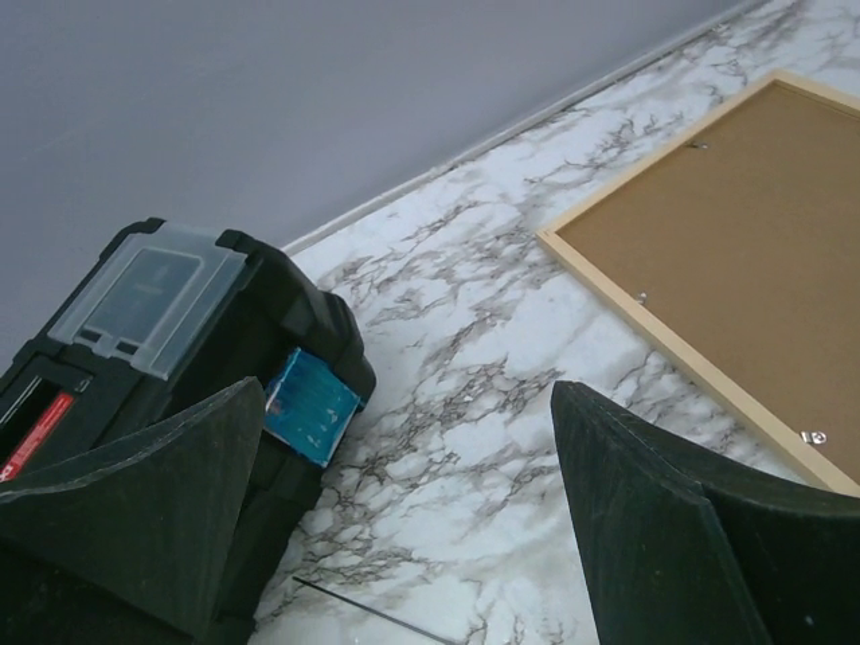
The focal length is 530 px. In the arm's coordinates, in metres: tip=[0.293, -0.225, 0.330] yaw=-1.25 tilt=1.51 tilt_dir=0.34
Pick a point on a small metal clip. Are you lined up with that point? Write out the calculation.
Small metal clip: pixel (813, 437)
Going straight down, the gripper lands at: (539, 590)
Gap right in the picture: about 0.213 m
Gap up in the picture: about 0.087 m
Picture right, in the arm's axes = (cos(yaw), sin(yaw)) = (cos(-1.25), sin(-1.25)) = (0.315, -0.949)
Picture up, in the arm's axes = (-sin(yaw), cos(yaw)) = (0.949, 0.315)
Move = gap right * picture right + gap up * picture up = 0.213 * (0.315, -0.949) + 0.087 * (0.949, 0.315) = (0.150, -0.175) m
Target = tip + move = (0.293, -0.225) + (0.150, -0.175) = (0.443, -0.400) m
Distance to move = sqrt(0.150^2 + (-0.175)^2) = 0.230 m
Lined up (within 0.02 m)? 0.230 >= 0.02, so no
